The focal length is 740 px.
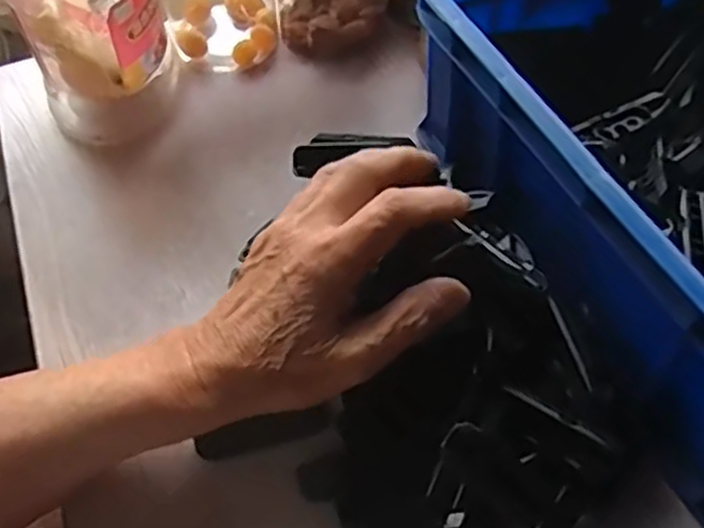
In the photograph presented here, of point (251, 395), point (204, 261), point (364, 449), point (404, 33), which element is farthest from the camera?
point (404, 33)

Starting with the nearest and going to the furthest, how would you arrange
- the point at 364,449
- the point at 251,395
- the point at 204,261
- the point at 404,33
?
1. the point at 251,395
2. the point at 364,449
3. the point at 204,261
4. the point at 404,33

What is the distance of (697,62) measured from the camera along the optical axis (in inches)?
19.04

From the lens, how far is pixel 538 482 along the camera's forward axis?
14.36 inches

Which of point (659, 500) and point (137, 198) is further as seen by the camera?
point (137, 198)

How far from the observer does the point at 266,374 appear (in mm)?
341

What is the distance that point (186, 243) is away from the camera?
1.586 feet

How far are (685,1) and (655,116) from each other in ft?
0.35

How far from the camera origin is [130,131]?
534mm

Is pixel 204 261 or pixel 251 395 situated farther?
pixel 204 261

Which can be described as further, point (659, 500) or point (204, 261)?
point (204, 261)

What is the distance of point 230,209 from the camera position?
505mm

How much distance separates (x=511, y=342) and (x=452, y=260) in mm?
51

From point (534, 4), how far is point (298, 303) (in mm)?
259

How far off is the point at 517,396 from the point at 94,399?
0.20 meters

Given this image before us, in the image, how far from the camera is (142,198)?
51.4 cm

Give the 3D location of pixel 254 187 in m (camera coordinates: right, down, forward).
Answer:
(-0.069, -0.054, 0.515)

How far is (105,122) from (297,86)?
0.483 ft

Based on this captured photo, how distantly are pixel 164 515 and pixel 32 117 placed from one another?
323mm

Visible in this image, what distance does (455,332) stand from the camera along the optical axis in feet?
1.27

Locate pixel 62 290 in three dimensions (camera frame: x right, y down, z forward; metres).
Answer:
(-0.185, 0.017, 0.464)

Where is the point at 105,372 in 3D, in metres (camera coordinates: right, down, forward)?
(-0.119, 0.052, 0.350)

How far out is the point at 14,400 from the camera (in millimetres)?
343
